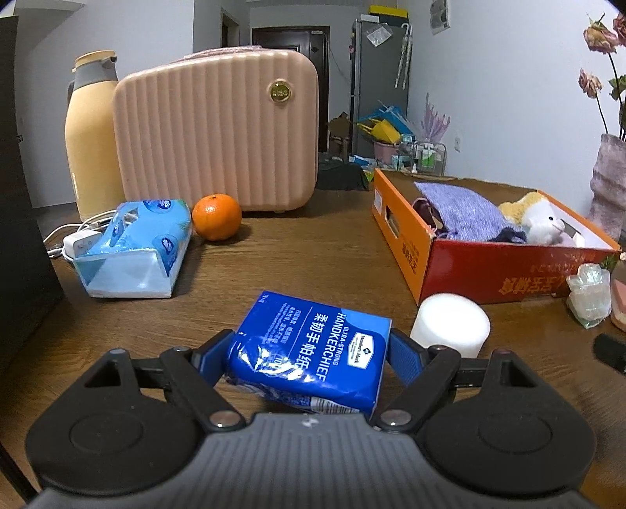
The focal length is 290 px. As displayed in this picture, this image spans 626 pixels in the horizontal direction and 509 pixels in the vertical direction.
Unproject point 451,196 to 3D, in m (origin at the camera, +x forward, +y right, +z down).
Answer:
(0.273, 0.145, -0.067)

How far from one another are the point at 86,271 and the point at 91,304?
39mm

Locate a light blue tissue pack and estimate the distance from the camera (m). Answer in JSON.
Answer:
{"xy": [133, 247], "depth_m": 0.231}

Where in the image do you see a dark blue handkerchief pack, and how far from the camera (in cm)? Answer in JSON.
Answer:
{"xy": [313, 345], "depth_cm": 12.7}

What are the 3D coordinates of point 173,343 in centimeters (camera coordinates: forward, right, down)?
(21.3, -11.2, 6.6)

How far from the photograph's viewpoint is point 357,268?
311 millimetres

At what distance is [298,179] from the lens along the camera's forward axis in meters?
0.39

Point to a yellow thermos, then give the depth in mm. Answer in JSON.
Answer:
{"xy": [92, 137], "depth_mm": 347}

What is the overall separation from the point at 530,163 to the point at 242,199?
1.21 m

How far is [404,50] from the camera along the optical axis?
2229 millimetres

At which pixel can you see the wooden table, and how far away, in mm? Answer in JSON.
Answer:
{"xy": [313, 259], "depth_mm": 327}

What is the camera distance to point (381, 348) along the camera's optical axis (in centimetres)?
12.7

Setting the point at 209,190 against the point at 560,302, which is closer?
the point at 560,302

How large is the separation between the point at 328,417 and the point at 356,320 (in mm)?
82

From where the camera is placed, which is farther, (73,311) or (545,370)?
(73,311)

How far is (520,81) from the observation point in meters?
0.88

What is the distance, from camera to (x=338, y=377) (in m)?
0.11

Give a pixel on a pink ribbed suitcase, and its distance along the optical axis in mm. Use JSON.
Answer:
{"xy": [219, 133], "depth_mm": 348}

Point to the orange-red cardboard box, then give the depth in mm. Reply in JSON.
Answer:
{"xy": [489, 270], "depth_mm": 229}

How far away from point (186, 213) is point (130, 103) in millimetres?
199

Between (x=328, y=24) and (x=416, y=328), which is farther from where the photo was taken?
(x=328, y=24)

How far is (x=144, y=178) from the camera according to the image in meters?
0.37

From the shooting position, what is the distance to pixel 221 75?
30.7cm
